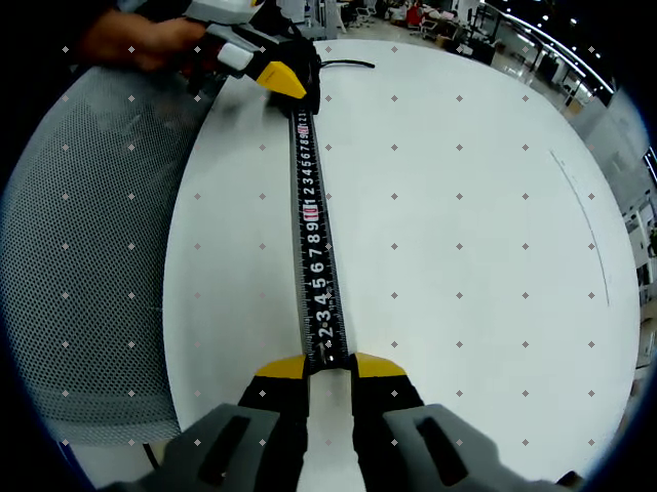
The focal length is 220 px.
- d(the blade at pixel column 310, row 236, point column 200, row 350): 12 centimeters
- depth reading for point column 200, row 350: 13 centimeters
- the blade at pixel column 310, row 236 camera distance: 14 centimeters
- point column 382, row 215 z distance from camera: 16 centimeters
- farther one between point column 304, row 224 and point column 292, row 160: point column 292, row 160
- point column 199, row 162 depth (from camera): 19 centimeters
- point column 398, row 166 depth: 18 centimeters
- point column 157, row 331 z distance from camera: 13 centimeters
